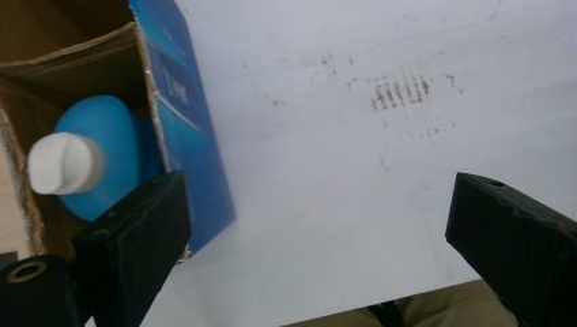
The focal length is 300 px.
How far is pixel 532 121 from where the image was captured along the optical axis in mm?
355

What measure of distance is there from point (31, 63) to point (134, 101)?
0.125m

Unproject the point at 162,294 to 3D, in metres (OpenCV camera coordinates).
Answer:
(-0.147, 0.153, 0.343)

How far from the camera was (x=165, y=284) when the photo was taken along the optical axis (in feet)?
1.125

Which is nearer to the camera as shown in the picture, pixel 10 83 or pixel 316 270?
pixel 10 83

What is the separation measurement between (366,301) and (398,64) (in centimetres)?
28.4

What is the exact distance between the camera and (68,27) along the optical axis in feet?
0.910

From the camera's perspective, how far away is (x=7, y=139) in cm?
18.3

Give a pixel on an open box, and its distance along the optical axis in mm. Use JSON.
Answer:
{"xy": [180, 102], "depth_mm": 237}

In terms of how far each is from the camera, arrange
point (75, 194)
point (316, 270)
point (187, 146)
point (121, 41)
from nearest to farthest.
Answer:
point (75, 194), point (121, 41), point (187, 146), point (316, 270)

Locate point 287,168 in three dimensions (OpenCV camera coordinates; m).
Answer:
(-0.001, 0.005, 0.348)

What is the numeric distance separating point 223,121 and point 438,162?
26.0 centimetres

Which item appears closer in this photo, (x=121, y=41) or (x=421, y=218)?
(x=121, y=41)

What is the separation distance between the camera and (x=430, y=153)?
0.352 meters

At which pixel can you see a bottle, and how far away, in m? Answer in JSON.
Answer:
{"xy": [87, 160], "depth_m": 0.156}

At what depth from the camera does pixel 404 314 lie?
0.498 metres

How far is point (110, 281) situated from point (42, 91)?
0.232 meters

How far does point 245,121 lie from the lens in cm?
34.8

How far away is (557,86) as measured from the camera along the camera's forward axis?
35.7 cm
